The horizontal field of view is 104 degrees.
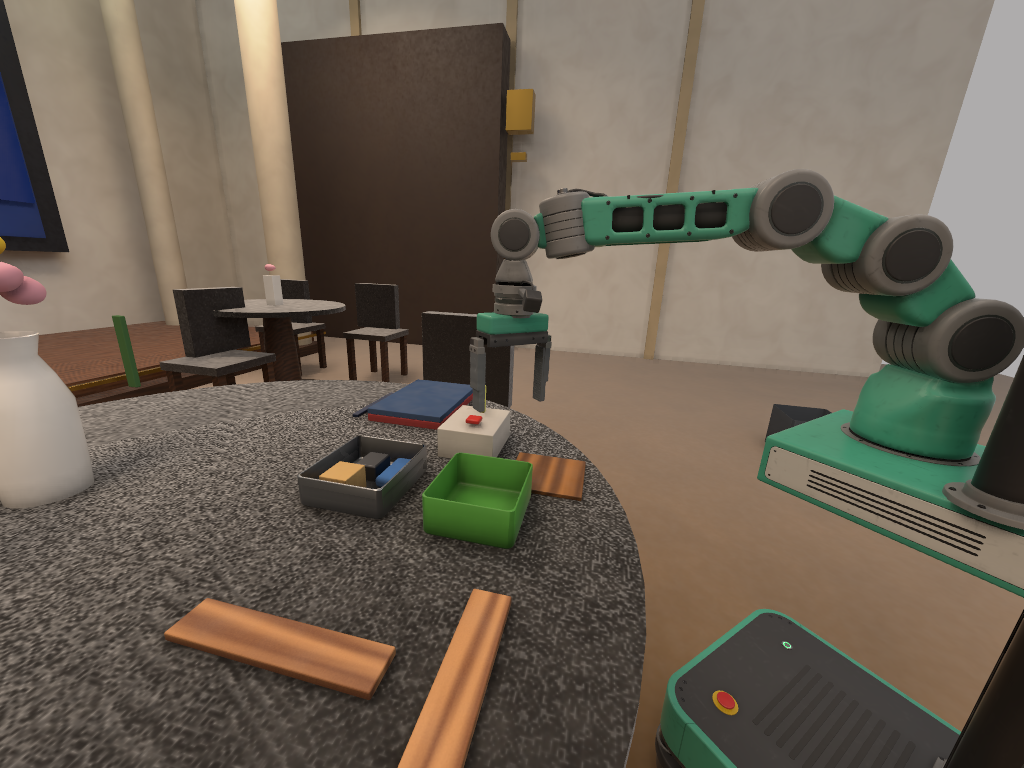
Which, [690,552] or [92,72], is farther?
[92,72]

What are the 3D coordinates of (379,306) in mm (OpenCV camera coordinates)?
(-1286, -752, 3861)

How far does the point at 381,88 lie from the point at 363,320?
2991mm

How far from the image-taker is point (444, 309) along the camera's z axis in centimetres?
529.4

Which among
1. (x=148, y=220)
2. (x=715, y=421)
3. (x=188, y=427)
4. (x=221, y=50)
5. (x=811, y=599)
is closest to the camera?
(x=188, y=427)

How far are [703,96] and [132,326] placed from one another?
280.53 inches

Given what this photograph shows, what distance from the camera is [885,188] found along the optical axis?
4231mm

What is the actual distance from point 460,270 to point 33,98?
449.9cm

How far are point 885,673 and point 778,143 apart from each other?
198.19 inches

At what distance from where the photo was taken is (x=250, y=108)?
395.6 cm

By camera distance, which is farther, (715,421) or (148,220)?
(148,220)

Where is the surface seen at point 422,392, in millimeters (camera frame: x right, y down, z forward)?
(-235, 22, 1044)

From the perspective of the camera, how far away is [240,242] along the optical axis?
6179mm

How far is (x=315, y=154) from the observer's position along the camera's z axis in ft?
16.820

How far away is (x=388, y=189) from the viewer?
5.034 m

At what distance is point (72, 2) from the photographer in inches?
164.73

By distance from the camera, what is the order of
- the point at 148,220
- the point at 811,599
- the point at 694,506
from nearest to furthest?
the point at 811,599 < the point at 694,506 < the point at 148,220

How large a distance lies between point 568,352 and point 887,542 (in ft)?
12.947

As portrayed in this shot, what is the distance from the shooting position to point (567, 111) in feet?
15.439

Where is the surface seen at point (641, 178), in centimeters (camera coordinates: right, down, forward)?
(153.5, -243.7, 471.8)

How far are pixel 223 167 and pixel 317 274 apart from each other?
2308mm

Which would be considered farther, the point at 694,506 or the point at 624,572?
the point at 694,506

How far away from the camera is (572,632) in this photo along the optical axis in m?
0.410
